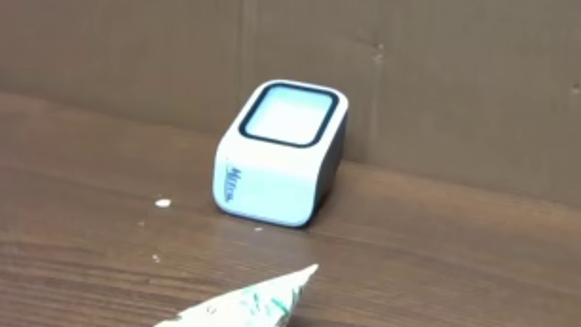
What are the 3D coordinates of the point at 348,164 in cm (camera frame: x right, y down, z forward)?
(6.4, 0.2, 65.8)

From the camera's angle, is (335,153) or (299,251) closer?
(299,251)

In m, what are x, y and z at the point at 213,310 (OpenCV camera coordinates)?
(-0.041, 0.082, 0.349)

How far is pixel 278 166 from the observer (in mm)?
509

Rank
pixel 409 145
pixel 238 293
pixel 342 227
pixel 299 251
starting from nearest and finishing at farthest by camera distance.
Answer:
pixel 238 293
pixel 299 251
pixel 342 227
pixel 409 145

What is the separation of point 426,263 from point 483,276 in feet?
0.151

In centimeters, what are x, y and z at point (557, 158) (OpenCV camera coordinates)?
(26.6, -0.5, 58.3)

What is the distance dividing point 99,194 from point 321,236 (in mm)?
200

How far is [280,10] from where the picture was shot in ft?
2.119

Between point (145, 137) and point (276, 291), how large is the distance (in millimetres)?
370

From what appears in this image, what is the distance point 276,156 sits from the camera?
512 millimetres

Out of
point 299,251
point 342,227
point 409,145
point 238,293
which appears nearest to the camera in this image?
point 238,293

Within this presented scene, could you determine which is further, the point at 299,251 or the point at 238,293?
the point at 299,251

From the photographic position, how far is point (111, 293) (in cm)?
43.0

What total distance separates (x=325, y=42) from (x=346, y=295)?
0.297m

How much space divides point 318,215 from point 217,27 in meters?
0.253

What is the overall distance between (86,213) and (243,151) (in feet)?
0.452

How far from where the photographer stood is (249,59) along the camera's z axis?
677 millimetres

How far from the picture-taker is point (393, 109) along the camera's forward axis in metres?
0.632

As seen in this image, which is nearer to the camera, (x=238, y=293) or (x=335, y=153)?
(x=238, y=293)

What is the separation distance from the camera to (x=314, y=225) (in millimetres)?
529

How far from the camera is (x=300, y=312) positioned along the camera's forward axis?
418 mm

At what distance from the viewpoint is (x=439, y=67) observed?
601mm
